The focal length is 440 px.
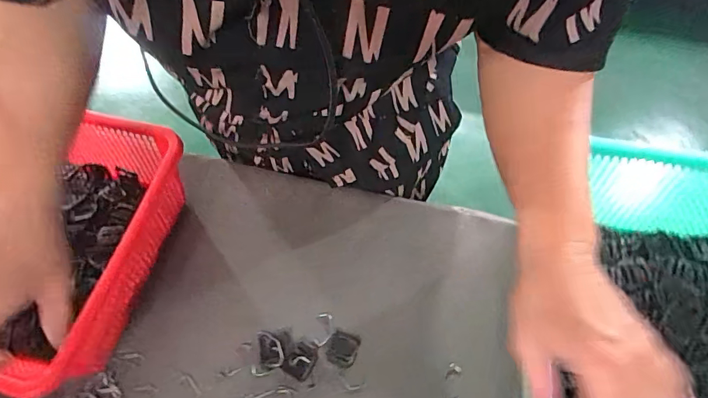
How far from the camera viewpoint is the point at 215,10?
0.810 ft

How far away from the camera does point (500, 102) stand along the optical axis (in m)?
0.339

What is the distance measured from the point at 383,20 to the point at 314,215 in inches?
13.29

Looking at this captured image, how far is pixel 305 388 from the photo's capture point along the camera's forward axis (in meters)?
0.448

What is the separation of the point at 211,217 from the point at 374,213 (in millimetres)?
205

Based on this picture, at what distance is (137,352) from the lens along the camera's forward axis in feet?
1.531

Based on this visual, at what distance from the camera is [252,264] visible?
525 mm

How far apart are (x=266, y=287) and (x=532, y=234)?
32.3cm

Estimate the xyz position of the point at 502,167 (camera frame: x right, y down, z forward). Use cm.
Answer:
(11.5, -2.5, 34.0)

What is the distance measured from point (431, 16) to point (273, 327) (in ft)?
1.202

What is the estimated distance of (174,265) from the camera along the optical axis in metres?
0.518

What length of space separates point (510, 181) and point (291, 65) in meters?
0.180

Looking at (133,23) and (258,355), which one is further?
(258,355)

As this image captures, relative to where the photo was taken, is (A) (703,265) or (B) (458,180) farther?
(B) (458,180)

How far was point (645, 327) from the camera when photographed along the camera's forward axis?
0.850 feet

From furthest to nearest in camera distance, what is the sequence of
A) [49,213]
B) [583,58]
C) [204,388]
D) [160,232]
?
1. [160,232]
2. [204,388]
3. [49,213]
4. [583,58]

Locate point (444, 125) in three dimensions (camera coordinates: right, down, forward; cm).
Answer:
(10.9, -8.8, 52.6)

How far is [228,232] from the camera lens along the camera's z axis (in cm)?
54.2

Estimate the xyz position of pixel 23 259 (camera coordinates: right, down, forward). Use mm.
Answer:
(-241, 44, 319)

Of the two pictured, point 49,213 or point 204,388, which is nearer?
point 49,213

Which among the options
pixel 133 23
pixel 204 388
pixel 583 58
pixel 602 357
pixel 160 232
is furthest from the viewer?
pixel 160 232

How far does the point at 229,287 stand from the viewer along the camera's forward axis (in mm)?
507

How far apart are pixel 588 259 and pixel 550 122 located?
0.317ft
